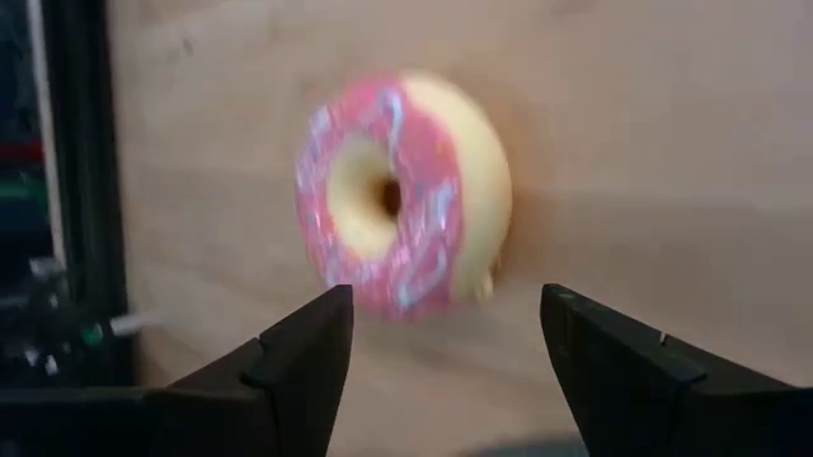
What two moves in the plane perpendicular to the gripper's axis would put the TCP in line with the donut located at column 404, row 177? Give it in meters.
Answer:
Go 0.013 meters left and 0.026 meters up.
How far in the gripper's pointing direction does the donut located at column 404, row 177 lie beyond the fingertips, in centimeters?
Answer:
The donut located at column 404, row 177: 2.9 centimeters.
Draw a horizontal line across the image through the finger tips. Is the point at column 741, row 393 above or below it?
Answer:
In the image, the point at column 741, row 393 is below the finger tips.
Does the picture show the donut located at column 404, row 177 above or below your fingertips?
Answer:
The donut located at column 404, row 177 appears above the fingertips in the picture.
